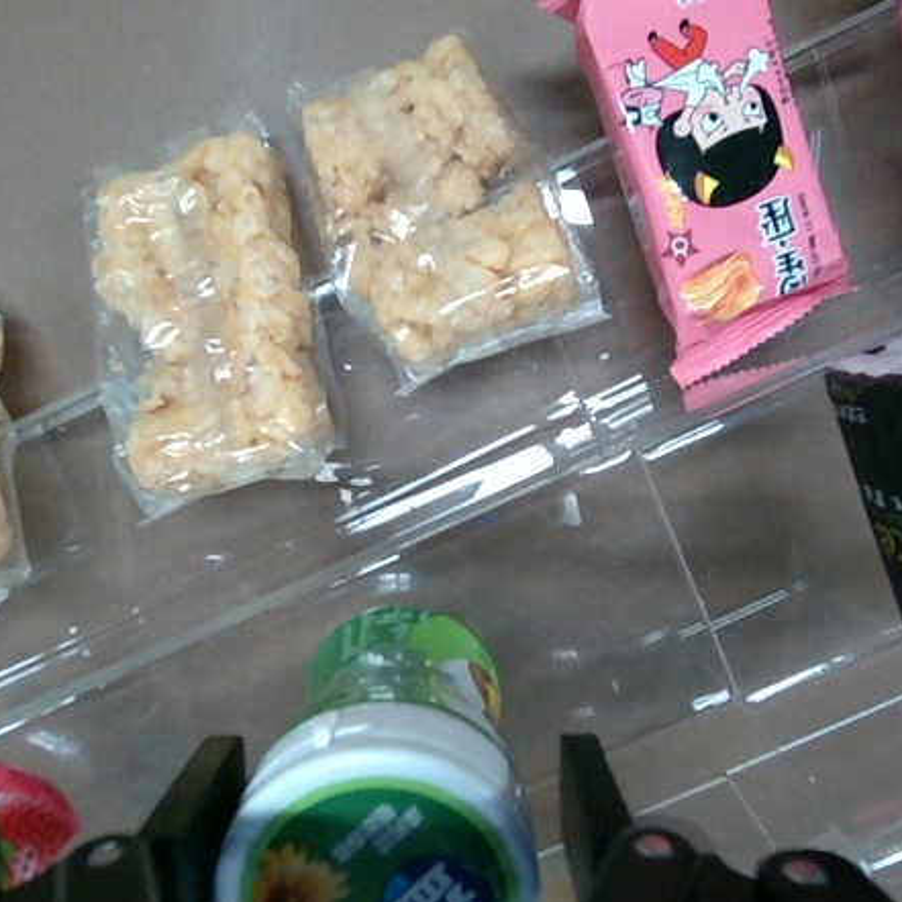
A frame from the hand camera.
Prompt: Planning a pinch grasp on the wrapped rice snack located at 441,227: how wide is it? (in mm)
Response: 67

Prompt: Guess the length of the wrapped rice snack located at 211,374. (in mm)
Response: 106

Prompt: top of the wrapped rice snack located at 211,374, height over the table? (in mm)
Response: 59

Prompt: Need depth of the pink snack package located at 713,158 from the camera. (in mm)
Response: 210

